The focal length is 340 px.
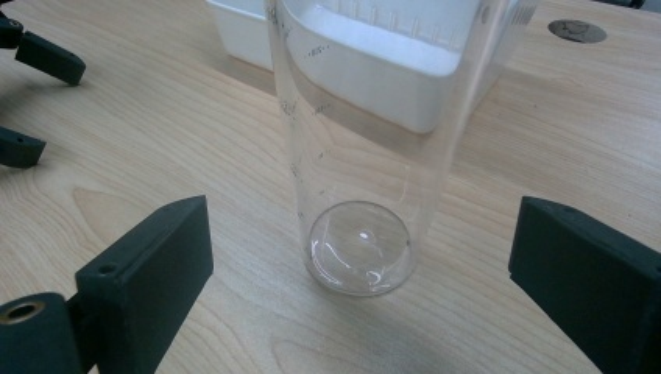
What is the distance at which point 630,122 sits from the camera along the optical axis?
232mm

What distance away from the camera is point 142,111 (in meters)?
0.251

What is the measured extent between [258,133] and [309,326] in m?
0.136

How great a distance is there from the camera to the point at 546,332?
14.4cm

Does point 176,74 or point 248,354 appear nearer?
point 248,354

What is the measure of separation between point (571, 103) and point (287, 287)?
242 millimetres

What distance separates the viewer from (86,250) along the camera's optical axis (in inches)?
6.85

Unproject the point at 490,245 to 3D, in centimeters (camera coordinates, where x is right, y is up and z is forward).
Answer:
(8.2, -3.0, 17.2)

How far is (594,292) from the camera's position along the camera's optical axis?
0.070m

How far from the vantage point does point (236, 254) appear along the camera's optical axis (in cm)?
17.1

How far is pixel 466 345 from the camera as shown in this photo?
0.463 feet

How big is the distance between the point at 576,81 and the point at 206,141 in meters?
0.286

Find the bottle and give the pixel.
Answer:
(367,156)

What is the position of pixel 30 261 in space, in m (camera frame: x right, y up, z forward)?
(-0.152, -0.038, 0.171)

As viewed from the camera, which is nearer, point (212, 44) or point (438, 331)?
point (438, 331)

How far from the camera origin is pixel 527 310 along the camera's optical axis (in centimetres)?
15.0

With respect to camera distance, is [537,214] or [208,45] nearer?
[537,214]

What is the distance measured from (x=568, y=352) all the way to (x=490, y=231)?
0.061m
